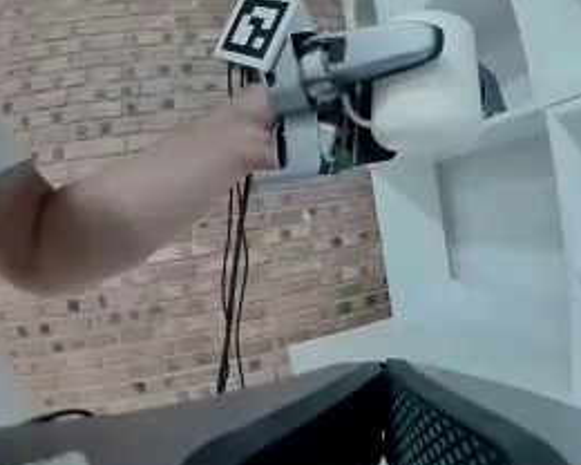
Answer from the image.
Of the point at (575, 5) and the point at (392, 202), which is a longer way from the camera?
The point at (392, 202)
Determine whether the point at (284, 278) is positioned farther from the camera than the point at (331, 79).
Yes
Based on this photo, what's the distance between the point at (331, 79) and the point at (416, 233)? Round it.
95 centimeters
